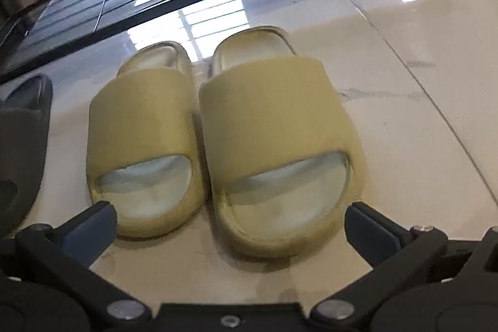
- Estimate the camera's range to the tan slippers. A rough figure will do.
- About 23 cm.
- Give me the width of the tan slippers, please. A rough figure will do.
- About 10 cm.
